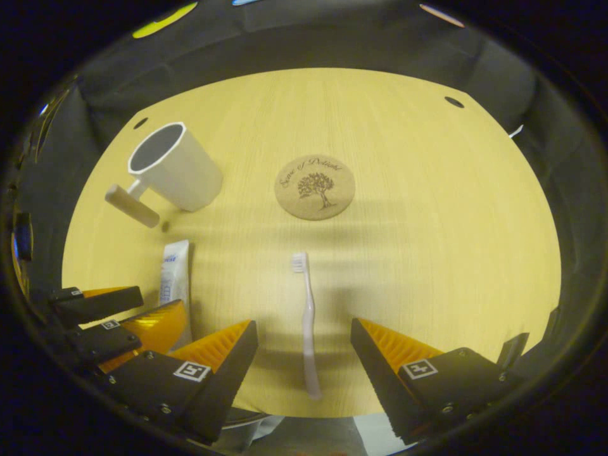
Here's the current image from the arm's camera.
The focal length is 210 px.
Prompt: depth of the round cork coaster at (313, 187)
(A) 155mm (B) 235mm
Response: (B)

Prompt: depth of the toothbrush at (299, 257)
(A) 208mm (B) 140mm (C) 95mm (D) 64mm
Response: (A)

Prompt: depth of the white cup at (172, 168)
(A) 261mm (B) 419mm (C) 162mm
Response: (C)

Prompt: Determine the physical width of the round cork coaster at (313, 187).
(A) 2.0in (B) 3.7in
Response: (B)

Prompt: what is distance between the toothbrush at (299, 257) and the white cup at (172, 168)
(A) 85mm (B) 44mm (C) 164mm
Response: (C)

